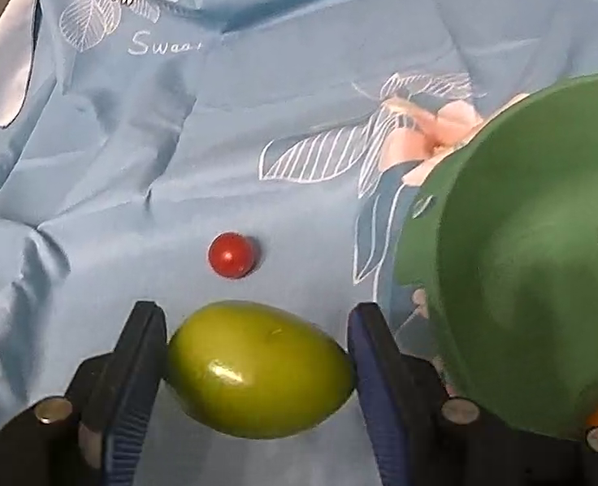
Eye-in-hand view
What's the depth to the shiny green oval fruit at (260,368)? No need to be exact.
4 inches
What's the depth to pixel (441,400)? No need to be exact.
3 inches
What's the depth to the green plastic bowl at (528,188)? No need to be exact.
9 inches
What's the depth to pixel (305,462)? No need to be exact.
9 inches
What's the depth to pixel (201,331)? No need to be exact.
4 inches
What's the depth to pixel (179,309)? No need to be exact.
12 inches
